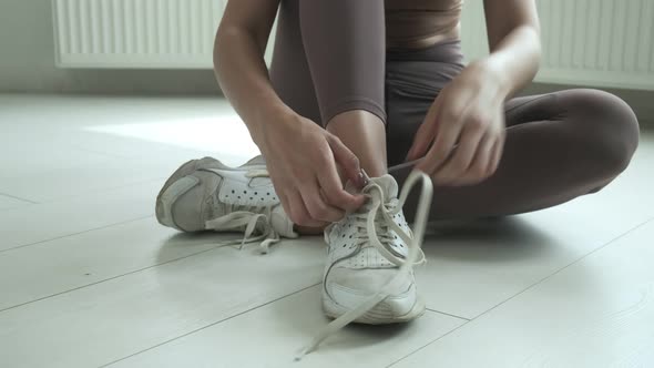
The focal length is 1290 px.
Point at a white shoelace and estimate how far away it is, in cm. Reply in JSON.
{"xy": [386, 251], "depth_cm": 139.5}
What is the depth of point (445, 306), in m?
1.45
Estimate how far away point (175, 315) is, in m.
1.42
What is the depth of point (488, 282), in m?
1.54
